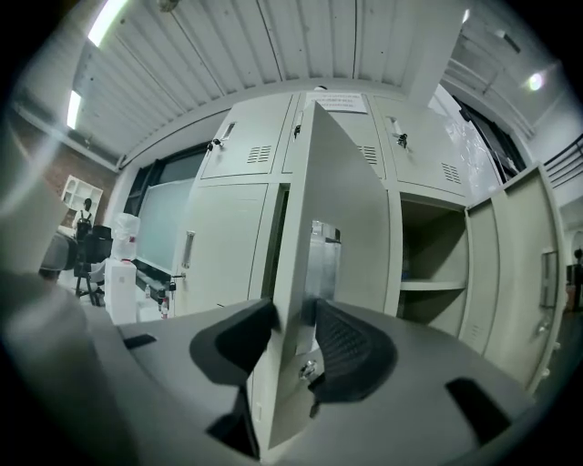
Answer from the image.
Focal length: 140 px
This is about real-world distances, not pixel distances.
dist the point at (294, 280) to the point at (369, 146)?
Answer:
About 402 mm
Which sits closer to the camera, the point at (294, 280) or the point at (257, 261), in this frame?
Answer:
The point at (294, 280)
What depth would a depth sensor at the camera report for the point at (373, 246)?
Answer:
About 167 mm
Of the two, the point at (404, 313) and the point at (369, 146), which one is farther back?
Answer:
The point at (404, 313)
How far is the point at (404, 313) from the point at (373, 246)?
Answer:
About 680 mm
